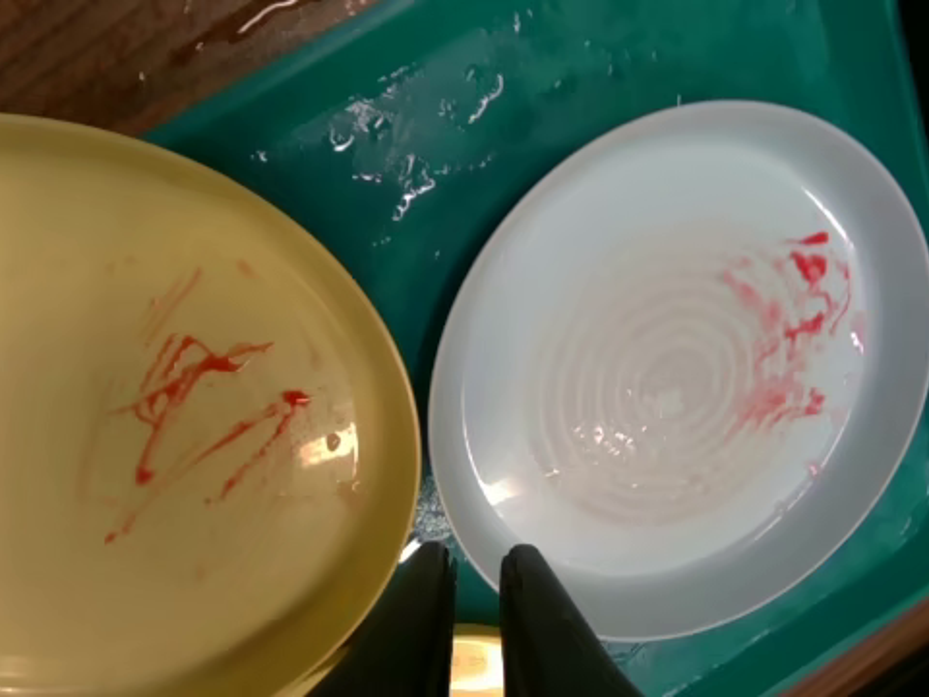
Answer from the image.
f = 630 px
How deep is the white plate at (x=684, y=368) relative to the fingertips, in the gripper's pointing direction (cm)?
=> 12.7 centimetres
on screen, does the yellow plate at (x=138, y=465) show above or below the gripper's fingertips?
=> Above
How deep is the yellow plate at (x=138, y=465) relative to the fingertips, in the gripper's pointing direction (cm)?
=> 7.6 centimetres
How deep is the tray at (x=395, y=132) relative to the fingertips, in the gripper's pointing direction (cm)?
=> 12.0 centimetres
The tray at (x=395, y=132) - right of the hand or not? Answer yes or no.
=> No
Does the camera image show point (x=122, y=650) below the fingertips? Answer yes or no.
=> Yes
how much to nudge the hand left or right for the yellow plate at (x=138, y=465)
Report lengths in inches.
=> 3.8 inches left
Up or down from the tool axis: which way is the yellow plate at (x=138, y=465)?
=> Down
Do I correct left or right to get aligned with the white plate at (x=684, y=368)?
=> Right
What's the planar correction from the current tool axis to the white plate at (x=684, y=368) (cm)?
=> 7.3 centimetres right, then 3.2 centimetres down
